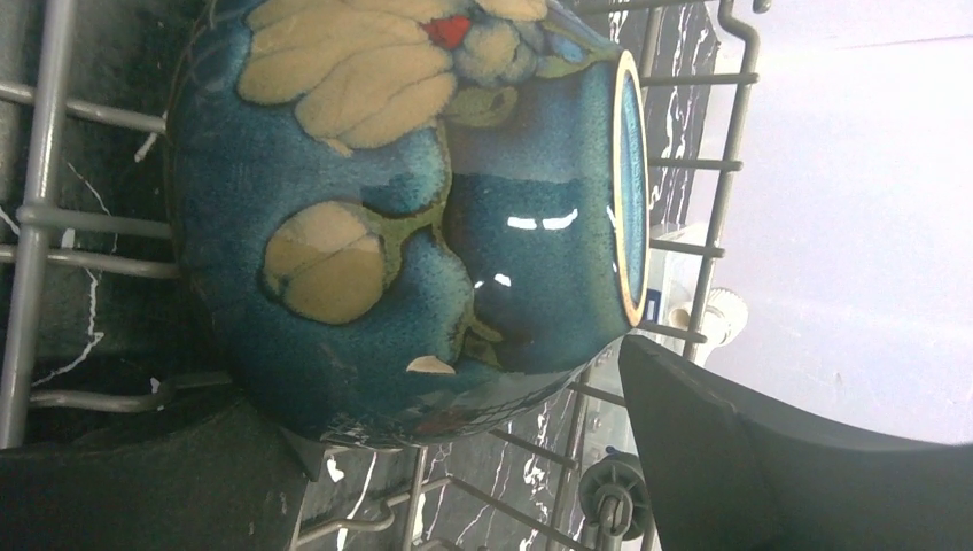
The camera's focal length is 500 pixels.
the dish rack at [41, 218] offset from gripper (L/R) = 7.8 cm to the left
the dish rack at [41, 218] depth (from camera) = 9.4 cm
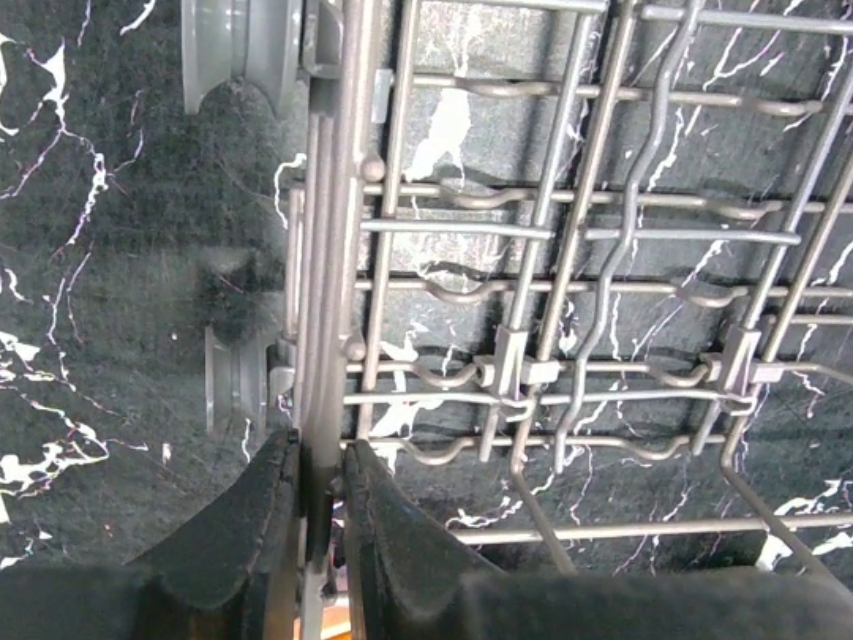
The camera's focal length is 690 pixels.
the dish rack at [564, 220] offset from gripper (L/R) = 7.3 cm to the right
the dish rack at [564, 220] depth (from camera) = 20.6 cm
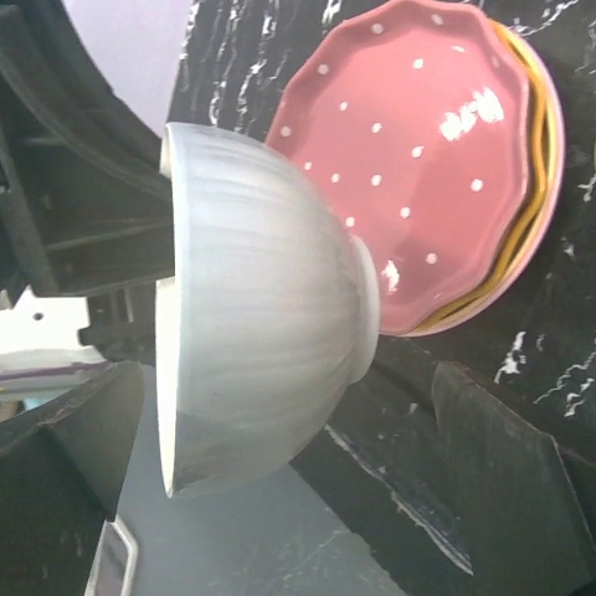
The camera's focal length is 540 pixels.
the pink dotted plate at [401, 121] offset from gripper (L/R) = 7.4 cm to the right
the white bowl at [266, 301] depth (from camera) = 12.9 cm
